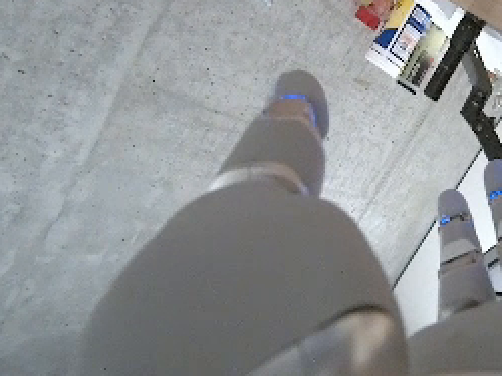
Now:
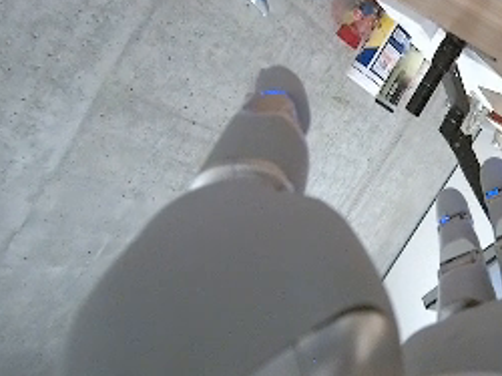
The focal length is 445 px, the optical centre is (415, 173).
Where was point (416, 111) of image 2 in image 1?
[434, 95]
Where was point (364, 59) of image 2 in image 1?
[383, 41]
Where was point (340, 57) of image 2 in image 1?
[360, 39]
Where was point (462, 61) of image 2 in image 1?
[483, 40]
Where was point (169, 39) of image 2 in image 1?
[188, 29]
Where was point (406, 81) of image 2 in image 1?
[428, 61]
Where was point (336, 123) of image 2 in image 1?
[358, 106]
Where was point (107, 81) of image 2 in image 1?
[129, 74]
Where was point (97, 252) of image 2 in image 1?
[130, 239]
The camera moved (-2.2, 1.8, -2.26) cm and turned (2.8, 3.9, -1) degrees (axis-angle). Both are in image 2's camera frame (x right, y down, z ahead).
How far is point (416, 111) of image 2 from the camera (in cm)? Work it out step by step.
In image 1: (434, 95)
Lens distortion: small, but non-square pixels can throw off triangulation
Depth by eye ≈ 93.3 cm
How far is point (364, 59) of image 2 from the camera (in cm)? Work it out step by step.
In image 1: (383, 41)
Lens distortion: small, but non-square pixels can throw off triangulation
Depth by eye ≈ 125.9 cm
